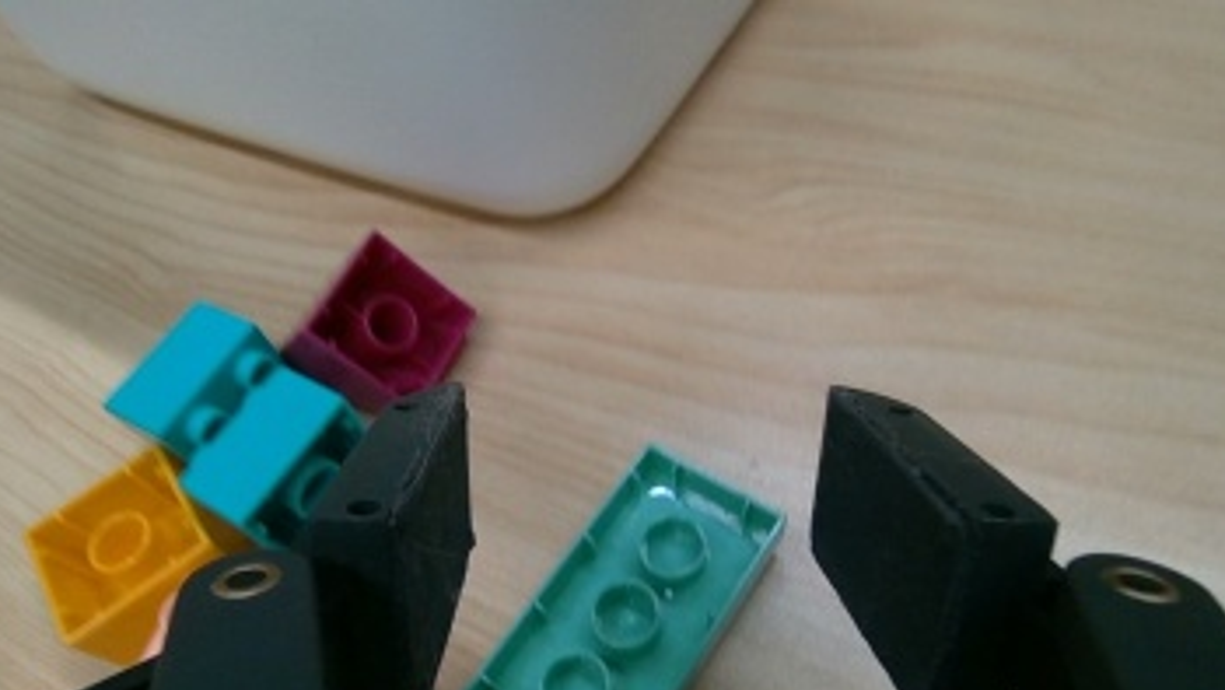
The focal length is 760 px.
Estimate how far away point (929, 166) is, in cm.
20.4
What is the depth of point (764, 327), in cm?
18.4
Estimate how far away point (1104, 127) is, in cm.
20.2
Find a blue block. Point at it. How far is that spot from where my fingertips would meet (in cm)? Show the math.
Where the fingertips would meet: pixel (642, 464), depth ≈ 11.2 cm
Blue block: pixel (211, 359), depth ≈ 16.3 cm
Ahead = object depth - fingertip depth = 16.3 - 11.2 = 5.1 cm
Right of the fingertips ≈ -8.9 cm
Down from the fingertips ≈ -2.0 cm
Distance = √(ahead² + right² + down²) = √(5.1² + (-8.9)² + (-2.0)²) = 10.5 cm
